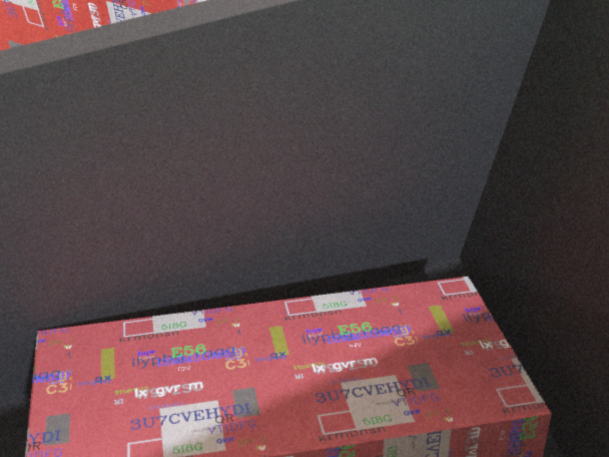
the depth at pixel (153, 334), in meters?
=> Estimated at 0.369 metres.
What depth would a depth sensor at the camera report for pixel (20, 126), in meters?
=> Looks like 0.268 metres.
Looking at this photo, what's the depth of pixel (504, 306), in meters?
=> 0.429 metres.
